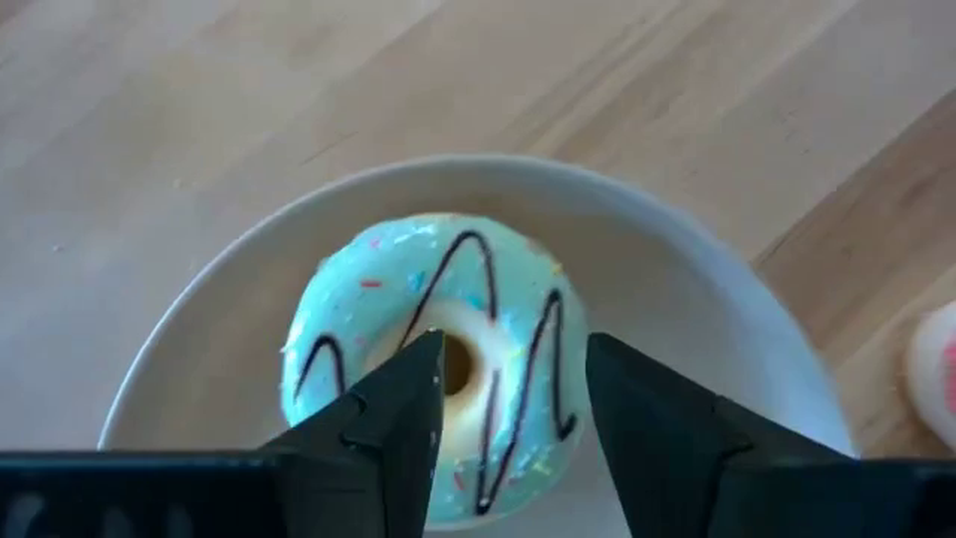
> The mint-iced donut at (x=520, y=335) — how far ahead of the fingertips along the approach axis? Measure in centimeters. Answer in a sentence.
The along-axis distance from the fingertips to the mint-iced donut at (x=520, y=335) works out to 1.2 centimetres.
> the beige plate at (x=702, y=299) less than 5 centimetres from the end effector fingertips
no
